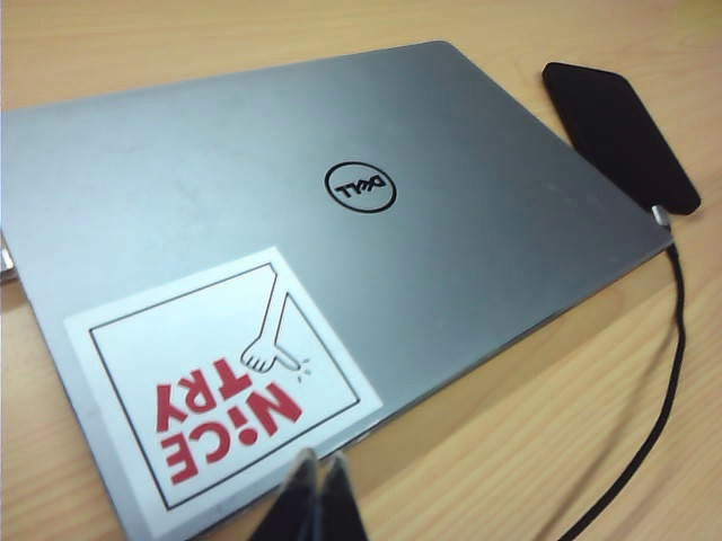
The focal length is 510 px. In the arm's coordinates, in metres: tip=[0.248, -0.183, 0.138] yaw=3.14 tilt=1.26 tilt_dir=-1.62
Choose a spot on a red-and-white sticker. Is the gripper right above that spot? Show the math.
Red-and-white sticker: at (216, 373)
Spot straight below the gripper: below the image
Error right in the image: about -0.038 m
Error up in the image: about 0.068 m
Image right, in the arm's axes = (cos(yaw), sin(yaw)) = (cos(3.14), sin(3.14)) = (-1.000, 0.002)
Image up, in the arm's axes = (-sin(yaw), cos(yaw)) = (-0.002, -1.000)
Move = error right * image right + error up * image up = -0.038 * (-1.000, 0.002) + 0.068 * (-0.002, -1.000) = (0.038, -0.068) m
New position = tip + move = (0.248, -0.183) + (0.038, -0.068) = (0.286, -0.251) m
Distance to move = sqrt(0.038^2 + (-0.068)^2) = 0.078 m
Lined up (within 0.02 m)? 0.078 >= 0.02, so no
